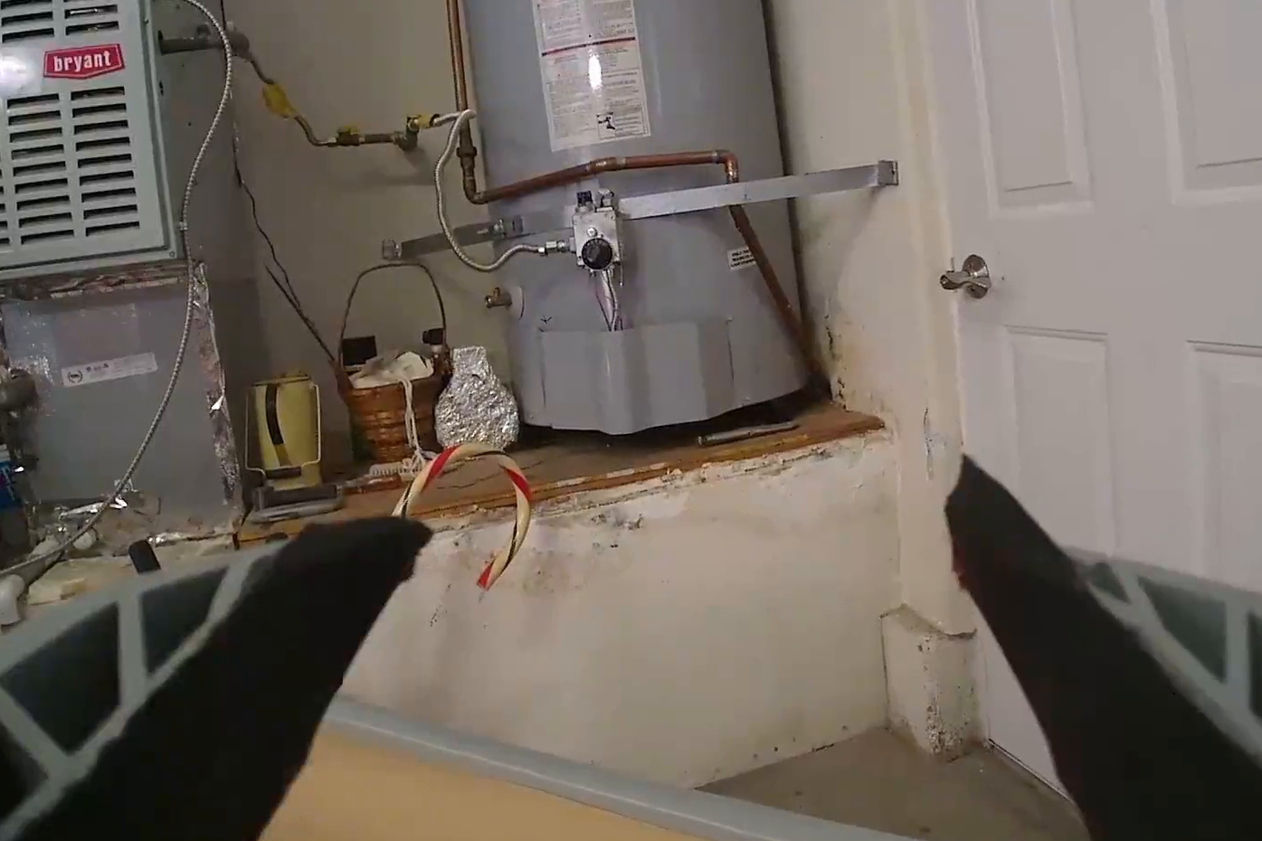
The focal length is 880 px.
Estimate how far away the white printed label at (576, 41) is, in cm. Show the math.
True span ~ 18.2 cm
Edge pixels: (539, 46), (637, 33)
Span in the image = sqrt((637 - 539)**2 + (46 - 33)**2) = 99 px
Distance = focal length * true span / span in the image = 880 * 18.2 / 99 = 161.8 cm
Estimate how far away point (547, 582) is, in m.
1.388
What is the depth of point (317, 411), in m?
1.549
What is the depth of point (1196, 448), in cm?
101.7
